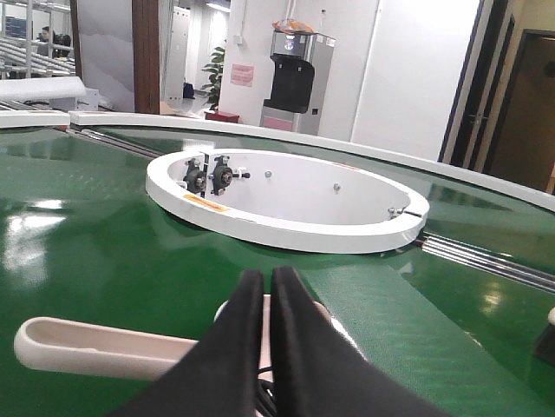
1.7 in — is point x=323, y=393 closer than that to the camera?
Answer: no
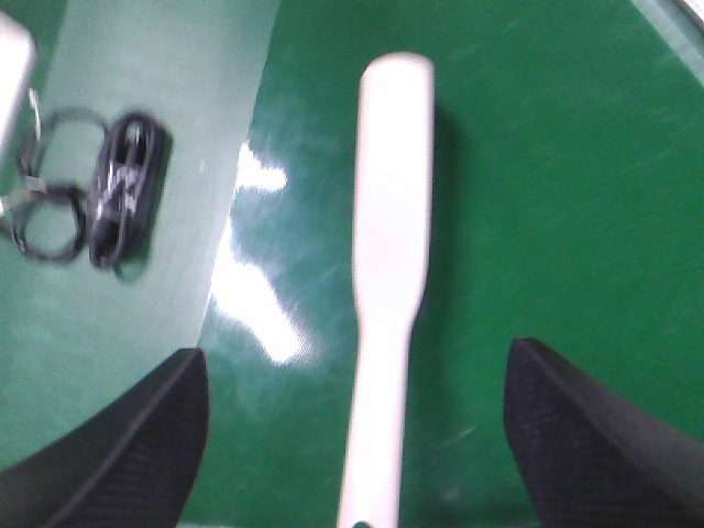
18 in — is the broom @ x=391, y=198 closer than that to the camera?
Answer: yes
